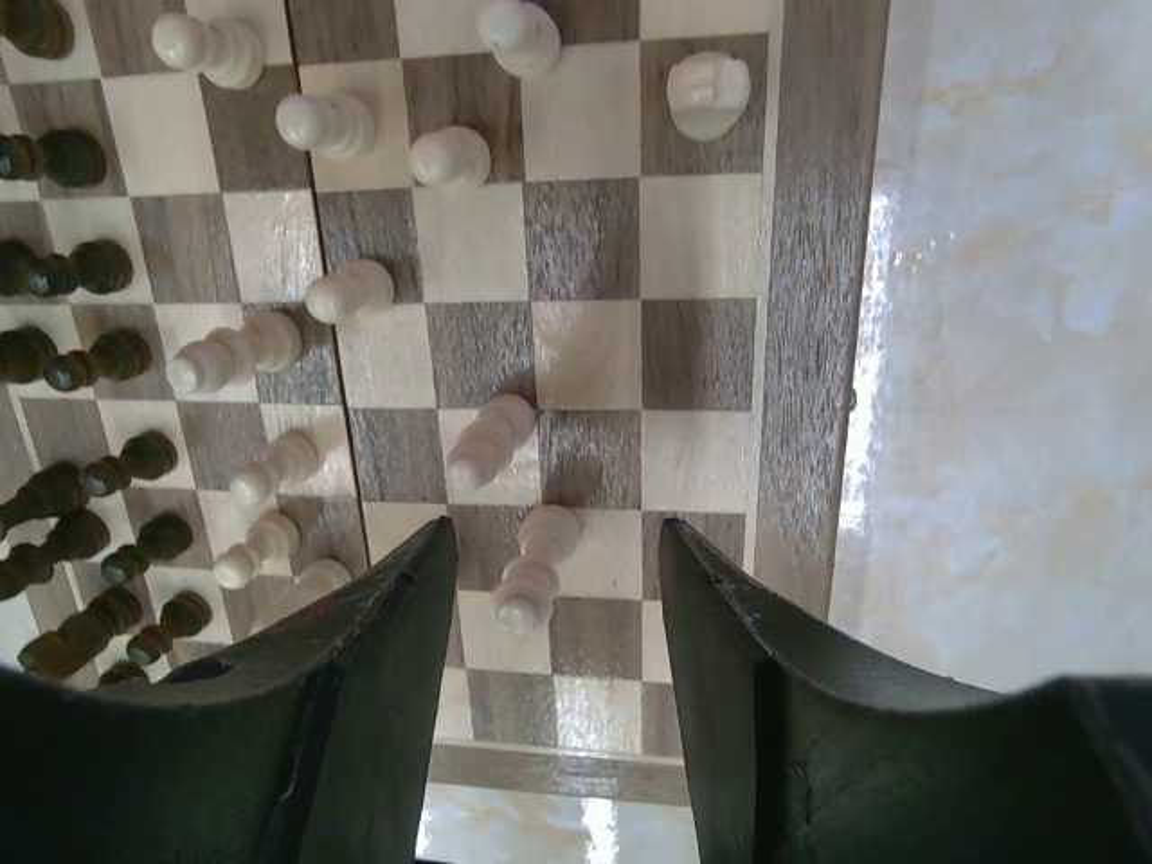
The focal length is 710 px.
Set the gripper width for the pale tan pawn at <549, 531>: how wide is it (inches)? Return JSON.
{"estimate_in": 0.5}
